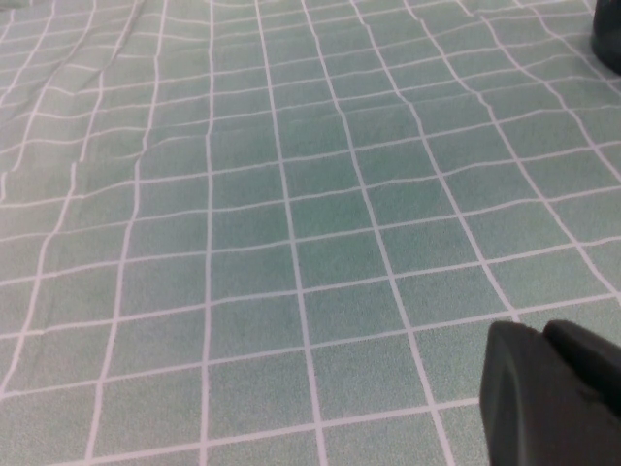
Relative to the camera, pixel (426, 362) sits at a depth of 256 mm.
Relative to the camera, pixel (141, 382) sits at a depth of 266 mm.
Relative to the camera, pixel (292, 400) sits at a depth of 250 mm.
